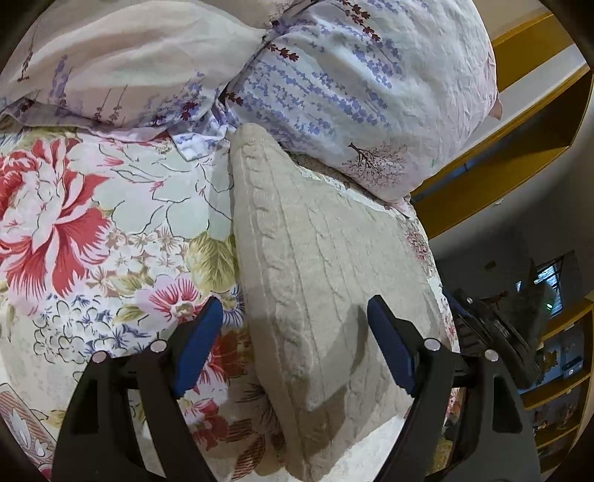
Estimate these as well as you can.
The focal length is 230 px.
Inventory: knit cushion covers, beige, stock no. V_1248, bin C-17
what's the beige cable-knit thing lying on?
a floral-print sheet

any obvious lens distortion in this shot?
yes, fisheye-style curving

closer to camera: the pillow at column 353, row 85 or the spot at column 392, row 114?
the pillow at column 353, row 85

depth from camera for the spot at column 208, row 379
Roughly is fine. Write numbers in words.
eleven centimetres

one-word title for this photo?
Bedding

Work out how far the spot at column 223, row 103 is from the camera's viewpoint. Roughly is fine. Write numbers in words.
nineteen centimetres

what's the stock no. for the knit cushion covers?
V_1248

